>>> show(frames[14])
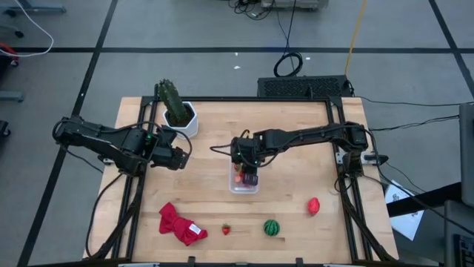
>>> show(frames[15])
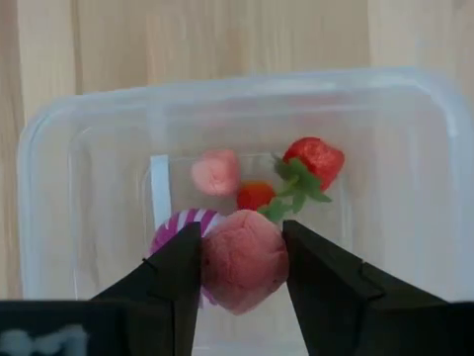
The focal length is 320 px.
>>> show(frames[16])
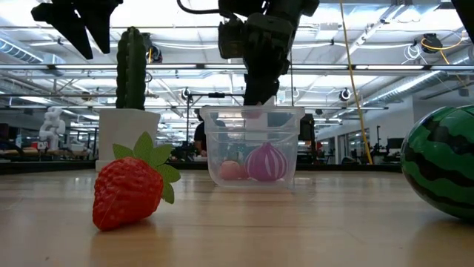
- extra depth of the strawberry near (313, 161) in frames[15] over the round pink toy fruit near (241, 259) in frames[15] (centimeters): 8.0
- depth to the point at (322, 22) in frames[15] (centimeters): 20.1
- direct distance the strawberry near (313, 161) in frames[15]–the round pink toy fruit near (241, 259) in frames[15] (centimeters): 9.5
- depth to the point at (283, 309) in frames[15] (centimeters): 20.4
